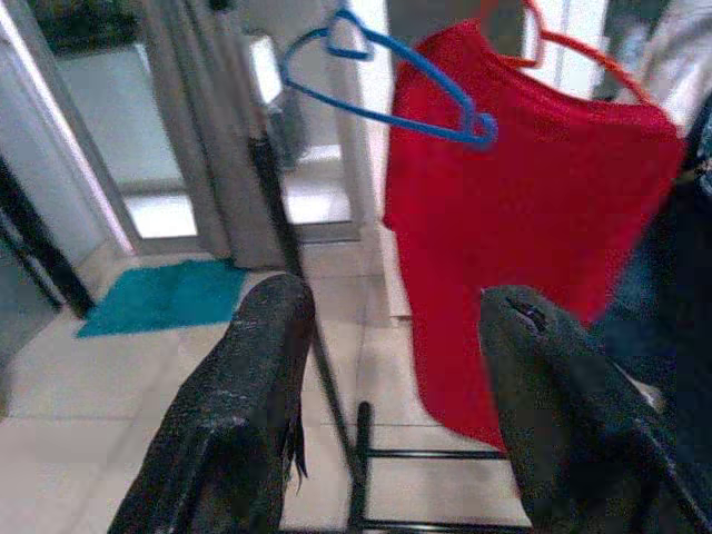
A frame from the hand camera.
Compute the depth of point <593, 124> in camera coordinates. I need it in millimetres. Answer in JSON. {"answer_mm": 355}
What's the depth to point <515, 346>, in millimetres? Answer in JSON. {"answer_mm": 81}
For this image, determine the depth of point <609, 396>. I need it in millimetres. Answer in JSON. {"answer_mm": 62}
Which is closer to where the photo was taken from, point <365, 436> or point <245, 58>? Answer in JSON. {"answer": "point <245, 58>"}
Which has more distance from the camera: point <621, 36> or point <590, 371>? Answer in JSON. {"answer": "point <621, 36>"}
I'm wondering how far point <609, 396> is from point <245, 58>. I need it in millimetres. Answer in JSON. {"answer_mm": 441}
